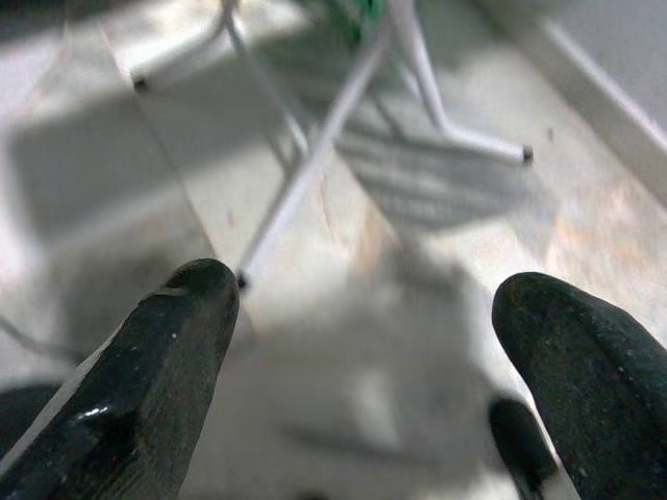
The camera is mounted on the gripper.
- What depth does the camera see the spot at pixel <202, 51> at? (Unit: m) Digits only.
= 0.862
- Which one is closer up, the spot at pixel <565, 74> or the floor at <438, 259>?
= floor at <438, 259>
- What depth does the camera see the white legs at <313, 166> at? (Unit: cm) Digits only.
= 69.3
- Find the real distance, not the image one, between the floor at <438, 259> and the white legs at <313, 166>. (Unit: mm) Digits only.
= 268
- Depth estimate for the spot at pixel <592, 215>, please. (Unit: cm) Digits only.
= 77.4
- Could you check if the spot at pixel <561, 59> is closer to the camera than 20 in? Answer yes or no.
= no
